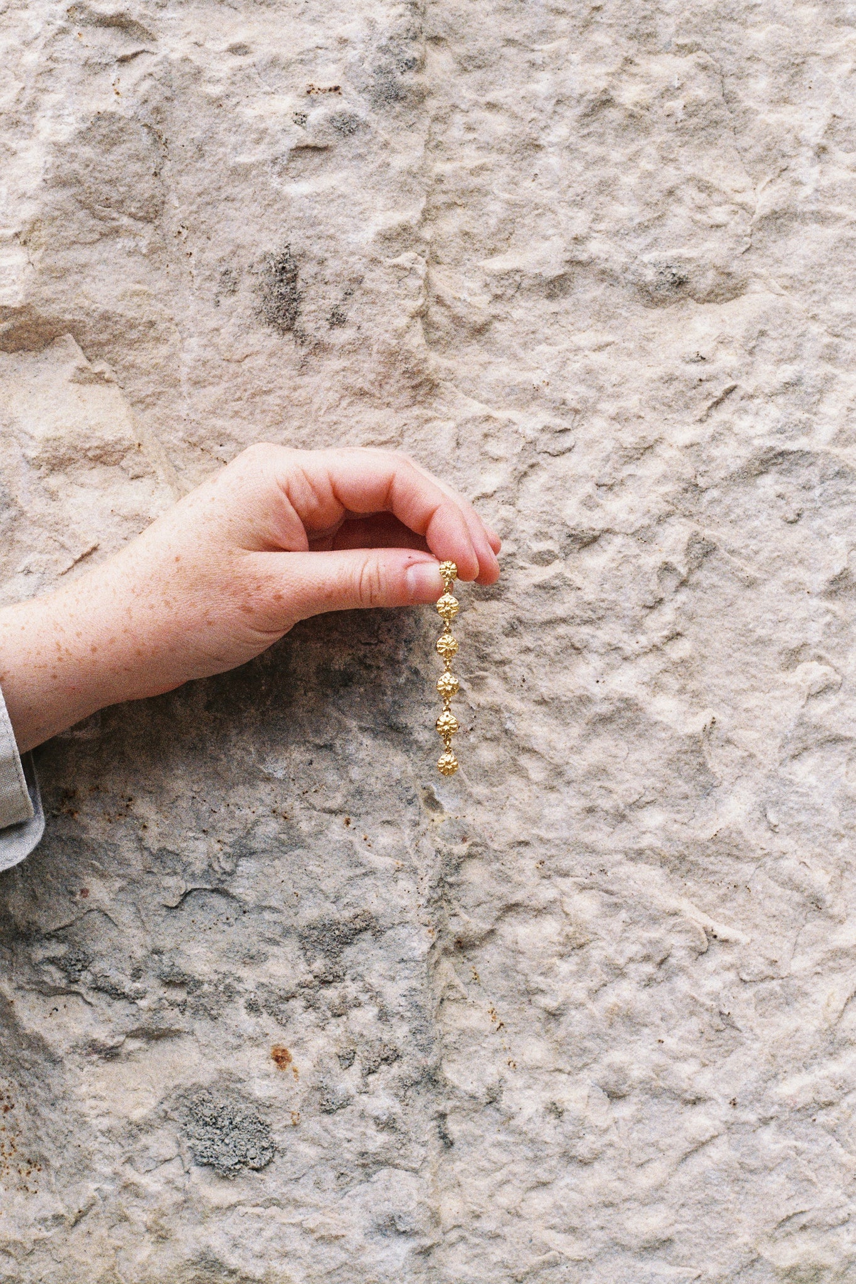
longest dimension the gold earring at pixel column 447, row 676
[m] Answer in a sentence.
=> The physical length of the gold earring at pixel column 447, row 676 comes to roughly 0.073 m.
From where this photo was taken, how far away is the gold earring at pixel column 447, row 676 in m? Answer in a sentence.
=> In camera coordinates, the gold earring at pixel column 447, row 676 has a depth of 0.550 m.
